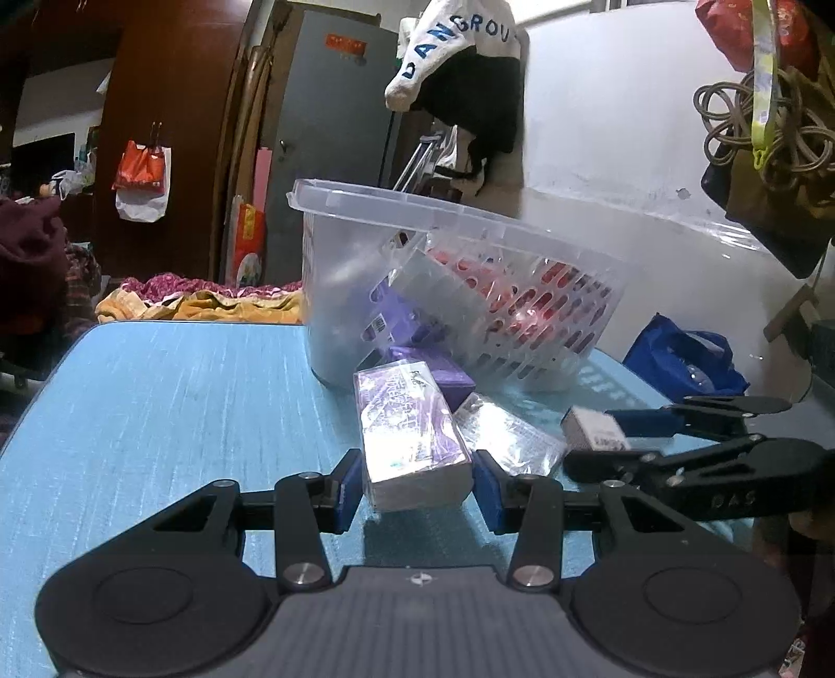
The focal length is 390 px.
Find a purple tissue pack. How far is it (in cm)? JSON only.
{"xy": [410, 428], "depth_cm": 15.5}
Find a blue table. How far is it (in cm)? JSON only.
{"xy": [173, 397], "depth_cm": 20.9}
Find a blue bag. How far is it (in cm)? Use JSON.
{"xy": [684, 360], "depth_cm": 66.2}
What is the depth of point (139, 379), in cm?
21.5
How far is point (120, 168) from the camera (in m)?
1.430
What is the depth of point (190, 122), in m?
1.539
